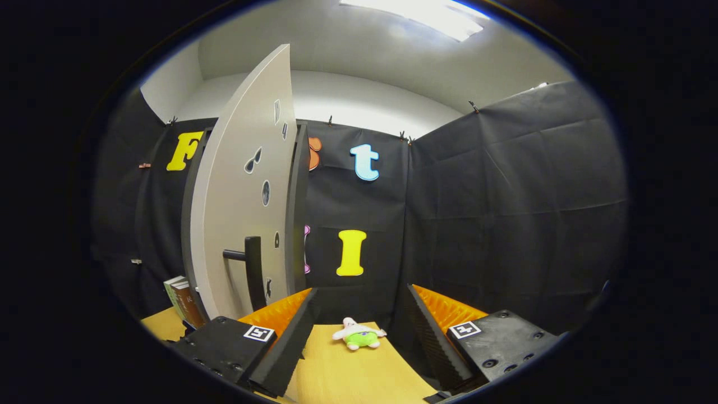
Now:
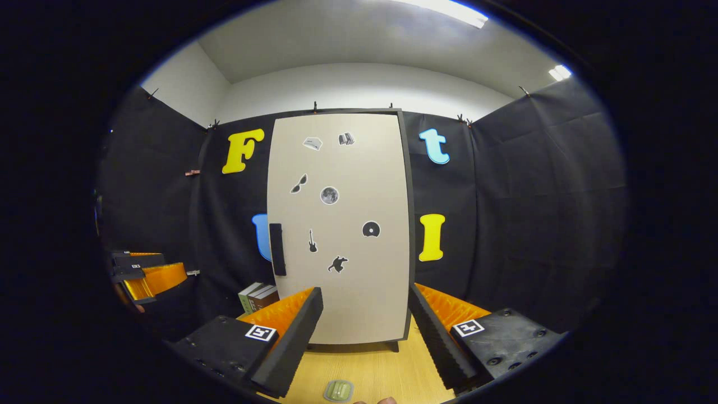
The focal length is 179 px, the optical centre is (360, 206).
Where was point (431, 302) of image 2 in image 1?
on the gripper
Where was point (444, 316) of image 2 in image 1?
on the gripper
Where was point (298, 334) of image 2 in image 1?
on the gripper
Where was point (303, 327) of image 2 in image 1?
on the gripper
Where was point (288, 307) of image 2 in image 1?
on the gripper
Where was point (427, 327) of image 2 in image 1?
on the gripper
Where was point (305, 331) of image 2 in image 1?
on the gripper
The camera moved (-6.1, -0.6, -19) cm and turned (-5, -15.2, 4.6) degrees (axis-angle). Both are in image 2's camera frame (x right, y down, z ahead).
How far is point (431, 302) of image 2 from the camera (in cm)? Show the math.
Match in image 1: it moves with the camera, so can't triangulate
Depth ≈ 10.3 cm
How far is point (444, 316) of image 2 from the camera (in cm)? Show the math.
Match in image 1: it moves with the camera, so can't triangulate
Depth ≈ 8.2 cm
